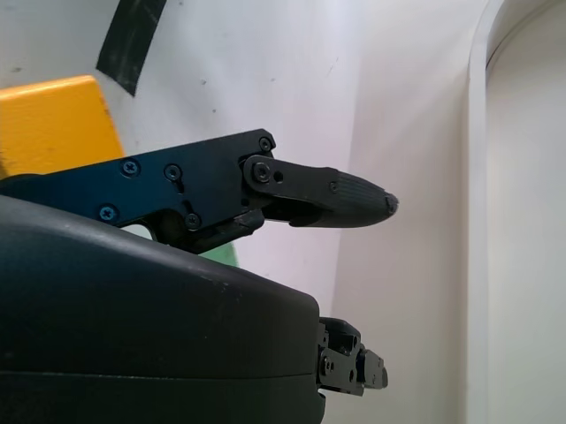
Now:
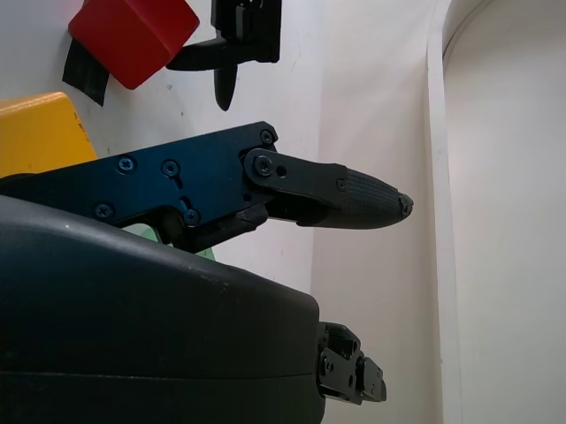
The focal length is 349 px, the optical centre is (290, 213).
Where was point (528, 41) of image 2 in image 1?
out of view
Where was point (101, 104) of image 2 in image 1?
[133, 95]
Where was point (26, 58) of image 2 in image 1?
[61, 43]
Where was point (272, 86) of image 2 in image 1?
[307, 89]
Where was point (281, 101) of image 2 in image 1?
[315, 105]
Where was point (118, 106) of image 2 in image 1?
[150, 99]
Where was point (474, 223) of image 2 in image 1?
[512, 243]
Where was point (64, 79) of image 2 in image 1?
[97, 67]
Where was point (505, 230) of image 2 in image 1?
[546, 254]
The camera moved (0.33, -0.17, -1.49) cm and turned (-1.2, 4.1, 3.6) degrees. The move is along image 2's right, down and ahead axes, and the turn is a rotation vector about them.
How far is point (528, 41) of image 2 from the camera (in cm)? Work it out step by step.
In image 1: out of view, so can't triangulate
Depth ≈ 78.6 cm
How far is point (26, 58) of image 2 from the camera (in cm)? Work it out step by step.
In image 1: (61, 43)
Lens distortion: small
Without the rotation = (61, 43) rotated by (1.2, -4.1, -3.6) degrees = (9, 41)
Parallax in x = 9 - 26 = -17 px
Pixels from centre = 9 - 290 = -281 px
Depth = (focal length * move right - pixels from centre * move ahead) / parallax = (349 * 0.33 - (-281) * (-1.49)) / (-17) = (115.17 - 418.69) / (-17) = -303.52 / (-17) = 17.9 cm
